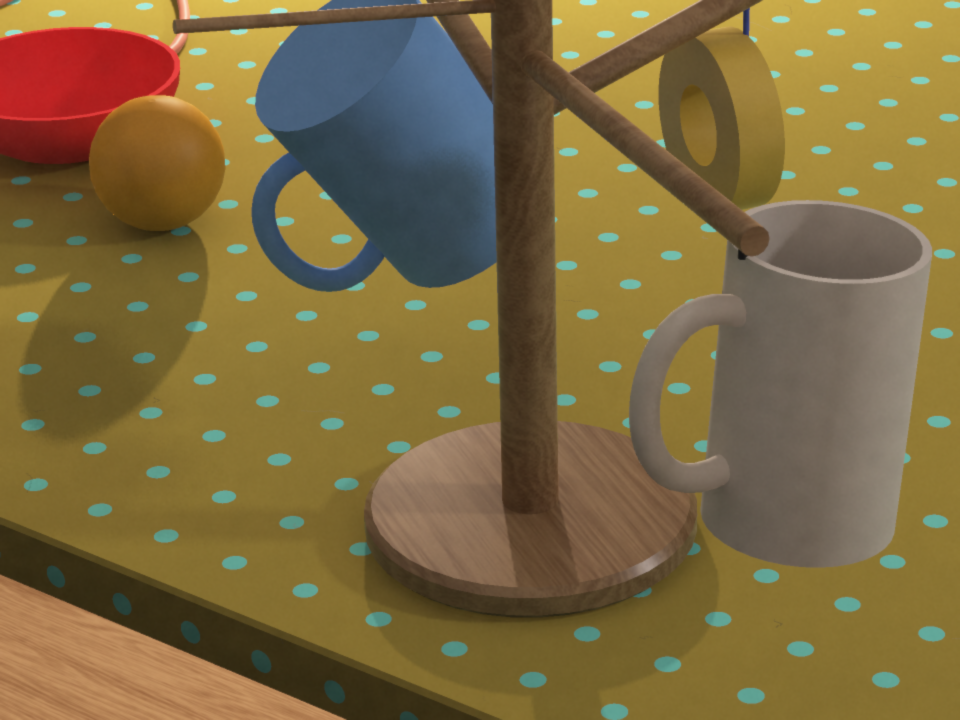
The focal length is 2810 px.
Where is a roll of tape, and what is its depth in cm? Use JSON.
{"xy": [724, 115], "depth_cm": 106.2}
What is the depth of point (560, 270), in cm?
134.2
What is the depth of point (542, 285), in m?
1.075
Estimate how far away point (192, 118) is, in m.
1.363
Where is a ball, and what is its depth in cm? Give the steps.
Location: (157, 163)
Edge pixels: (89, 163), (224, 163)
Size in the image = 224 - 89 = 135 px
Real size ~ 6.5 cm
Depth = focal length * real size / size in the image = 2810 * 6.5 / 135 = 135.3 cm
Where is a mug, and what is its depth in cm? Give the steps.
Location: (800, 385)
Edge pixels: (750, 555), (797, 201)
Size in the image = sqrt((797 - 750)**2 + (555 - 201)**2) = 357 px
Real size ~ 11.9 cm
Depth = focal length * real size / size in the image = 2810 * 11.9 / 357 = 93.7 cm
